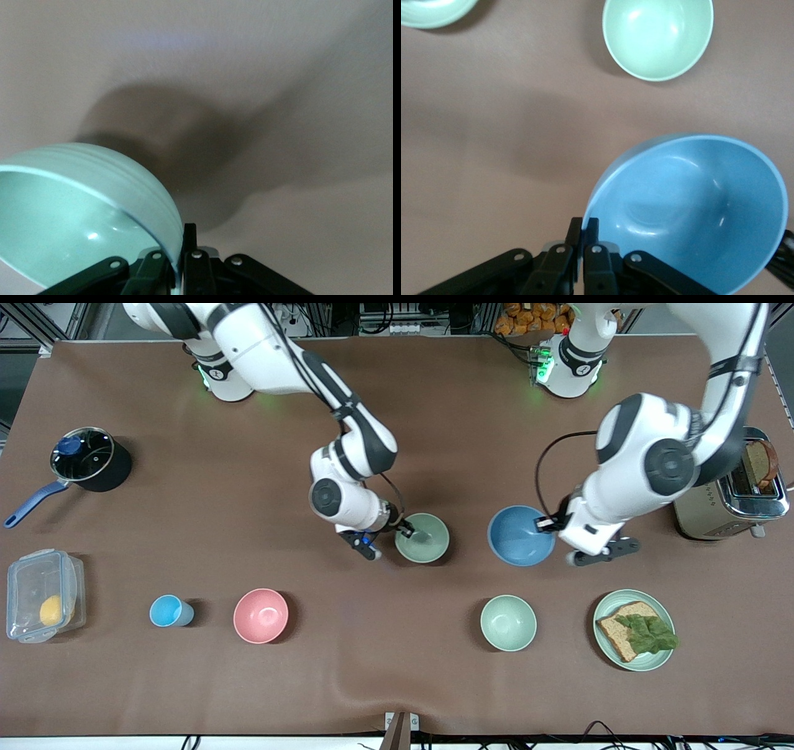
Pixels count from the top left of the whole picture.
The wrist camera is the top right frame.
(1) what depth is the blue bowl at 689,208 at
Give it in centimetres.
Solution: 19.1 cm
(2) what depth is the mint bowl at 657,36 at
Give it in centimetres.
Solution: 33.1 cm
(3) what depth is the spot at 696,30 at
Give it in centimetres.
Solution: 30.6 cm
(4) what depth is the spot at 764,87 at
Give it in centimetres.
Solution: 36.4 cm
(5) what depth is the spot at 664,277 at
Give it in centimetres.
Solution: 9.7 cm
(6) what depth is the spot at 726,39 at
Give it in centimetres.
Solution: 34.3 cm
